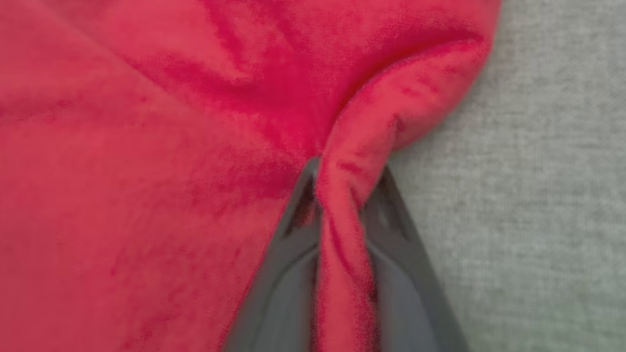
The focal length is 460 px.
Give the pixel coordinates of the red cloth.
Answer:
(38, 187)

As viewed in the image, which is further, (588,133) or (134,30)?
(134,30)

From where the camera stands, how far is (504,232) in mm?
81

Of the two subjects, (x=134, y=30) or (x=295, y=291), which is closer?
(x=295, y=291)

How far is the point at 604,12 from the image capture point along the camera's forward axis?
9.2 cm

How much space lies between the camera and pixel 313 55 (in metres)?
0.094

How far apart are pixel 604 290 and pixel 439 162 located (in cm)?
3.7

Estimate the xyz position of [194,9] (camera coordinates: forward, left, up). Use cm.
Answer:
(11.1, 2.9, 4.1)

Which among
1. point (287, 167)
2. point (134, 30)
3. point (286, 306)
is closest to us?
point (286, 306)

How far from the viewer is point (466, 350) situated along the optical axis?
0.200 feet

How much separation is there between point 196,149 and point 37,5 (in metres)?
0.062

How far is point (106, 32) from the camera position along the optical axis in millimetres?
117

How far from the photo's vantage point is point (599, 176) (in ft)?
0.261

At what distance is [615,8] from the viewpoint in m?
0.092

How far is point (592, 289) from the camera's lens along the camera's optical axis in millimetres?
73

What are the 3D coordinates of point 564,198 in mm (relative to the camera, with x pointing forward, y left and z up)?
(80, -46, -4)

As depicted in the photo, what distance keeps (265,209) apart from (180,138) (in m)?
0.025
